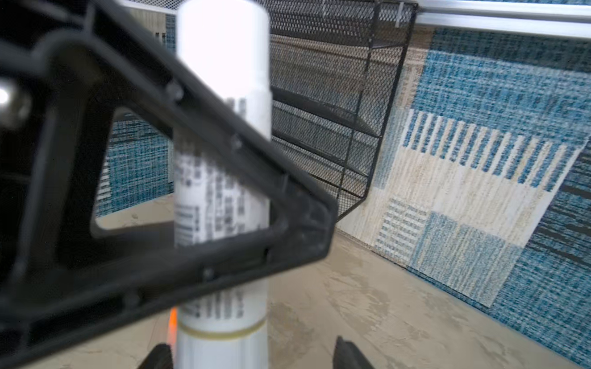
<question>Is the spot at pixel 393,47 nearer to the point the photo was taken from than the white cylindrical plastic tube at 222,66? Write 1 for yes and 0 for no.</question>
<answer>0</answer>
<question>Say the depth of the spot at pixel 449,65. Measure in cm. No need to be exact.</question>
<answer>49 cm</answer>
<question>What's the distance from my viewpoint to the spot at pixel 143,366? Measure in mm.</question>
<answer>75 mm</answer>
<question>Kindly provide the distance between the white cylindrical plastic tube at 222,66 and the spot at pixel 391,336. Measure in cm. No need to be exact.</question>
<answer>44 cm</answer>
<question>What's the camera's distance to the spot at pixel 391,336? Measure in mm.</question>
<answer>427 mm</answer>
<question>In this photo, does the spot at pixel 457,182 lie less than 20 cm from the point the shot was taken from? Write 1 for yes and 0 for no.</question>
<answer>0</answer>
